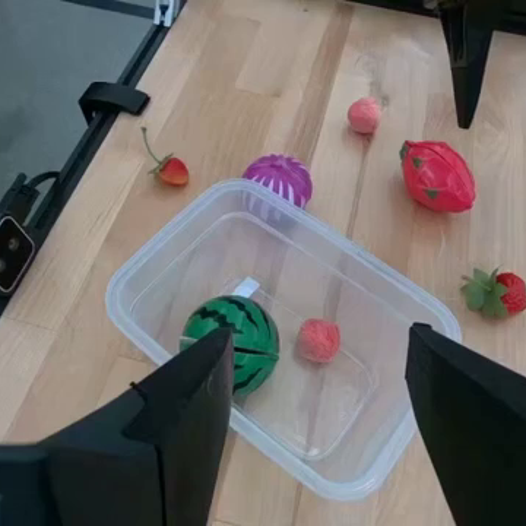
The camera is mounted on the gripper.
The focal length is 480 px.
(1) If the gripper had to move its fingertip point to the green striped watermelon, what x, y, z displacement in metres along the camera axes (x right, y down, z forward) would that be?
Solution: [-0.034, 0.008, 0.163]
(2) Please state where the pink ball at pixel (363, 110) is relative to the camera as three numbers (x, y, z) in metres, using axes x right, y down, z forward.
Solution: [0.080, -0.136, 0.415]
